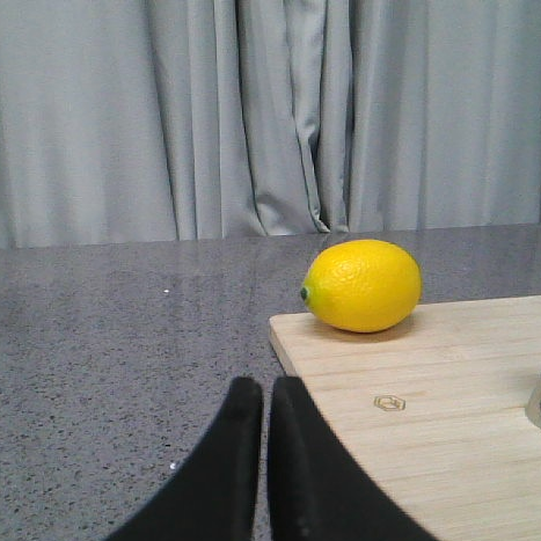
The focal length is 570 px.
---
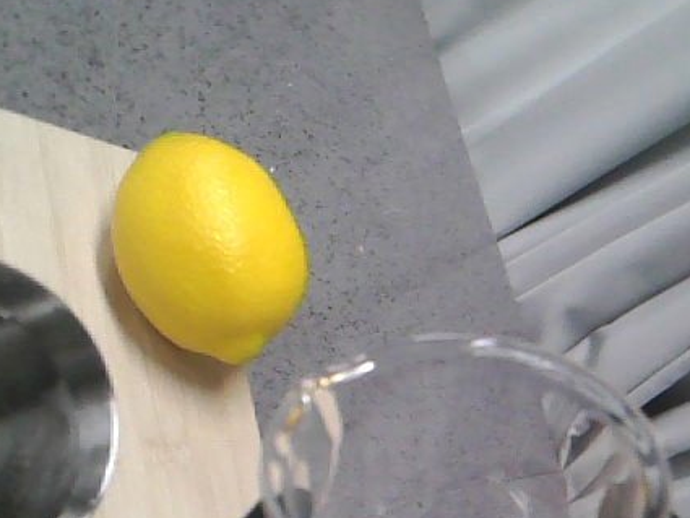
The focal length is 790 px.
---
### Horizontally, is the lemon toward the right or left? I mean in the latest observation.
left

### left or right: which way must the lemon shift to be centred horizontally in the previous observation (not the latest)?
left

